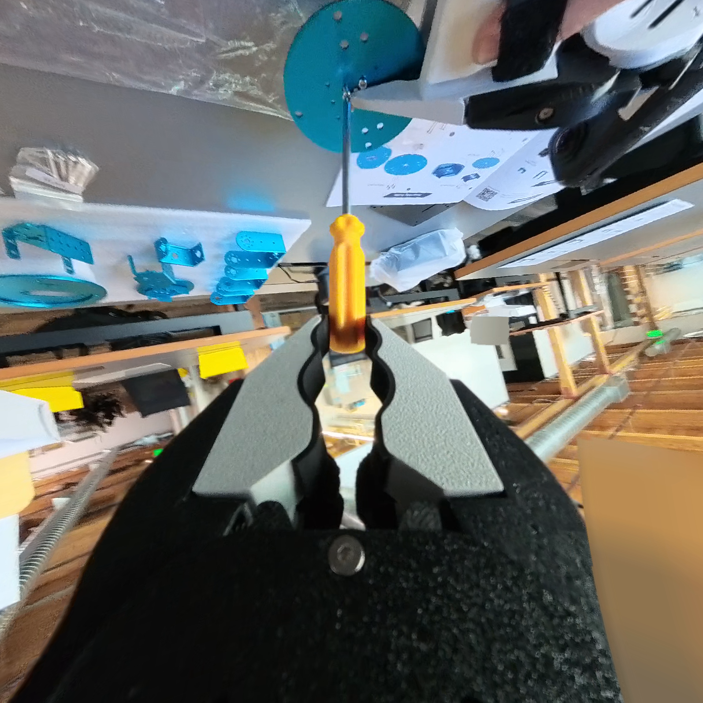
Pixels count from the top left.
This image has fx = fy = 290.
Prompt: Compute the depth of point <524, 322> in camera coordinates. I need it in inches. Number only.
Response: 160.4

Prompt: Camera distance of point <73, 182>, in inches? Number only.
Response: 9.0

Prompt: How far is point <30, 392> from point <301, 15>, in inches? Number only.
Response: 59.8

Prompt: Looking at this photo, would you say point <30, 392> is nearer to the camera than point <181, 69>?
Response: no

Prompt: Measure the straight-line distance from point <479, 654> to point <524, 322>. I need it in inches. Number only.
Response: 185.1

